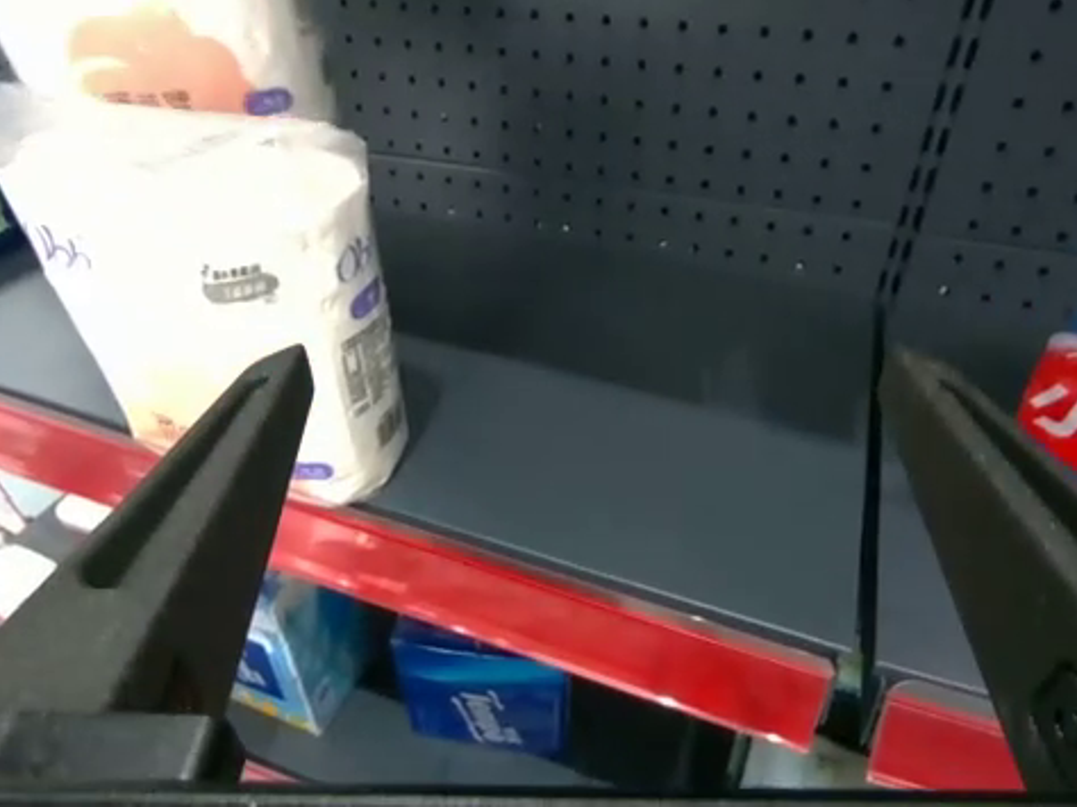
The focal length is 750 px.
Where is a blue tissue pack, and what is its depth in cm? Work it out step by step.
Position in the image: (482, 694)
Endpoints: (396, 669), (566, 726)
Size in the image = sqrt((566 - 396)^2 + (726 - 669)^2) = 179 px
Physical size: about 14.1 cm
Distance = focal length * physical size / size in the image = 750 * 14.1 / 179 = 59.1 cm
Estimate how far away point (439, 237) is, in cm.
56.5
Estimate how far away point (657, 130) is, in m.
0.496
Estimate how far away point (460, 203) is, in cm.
58.2
